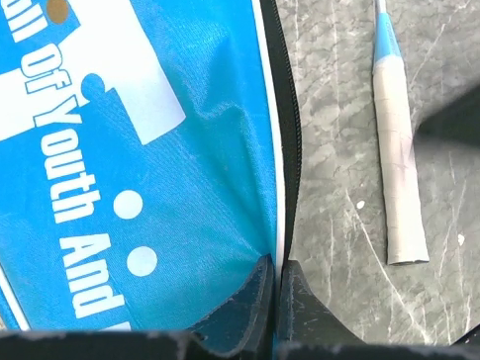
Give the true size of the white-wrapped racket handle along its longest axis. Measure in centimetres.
16.1cm
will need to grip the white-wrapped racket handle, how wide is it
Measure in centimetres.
2.4cm
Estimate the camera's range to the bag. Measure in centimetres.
15.7cm
